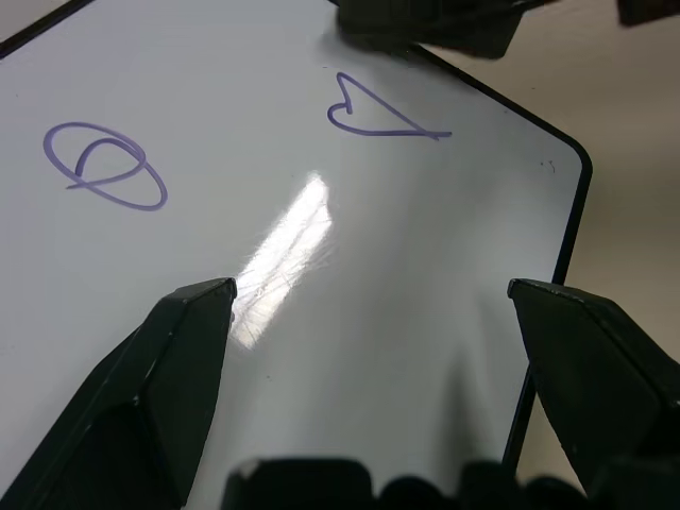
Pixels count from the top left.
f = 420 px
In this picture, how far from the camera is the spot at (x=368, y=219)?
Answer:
14.3 cm
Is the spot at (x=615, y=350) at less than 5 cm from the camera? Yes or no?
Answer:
no
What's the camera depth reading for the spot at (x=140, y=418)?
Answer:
6.0 cm
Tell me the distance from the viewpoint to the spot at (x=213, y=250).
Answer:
12.3 cm
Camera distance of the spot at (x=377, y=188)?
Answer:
15.1 cm
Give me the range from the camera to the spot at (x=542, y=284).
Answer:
9.6 cm
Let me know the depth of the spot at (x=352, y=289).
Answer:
12.9 cm
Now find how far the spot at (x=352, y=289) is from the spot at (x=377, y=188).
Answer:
4.2 cm
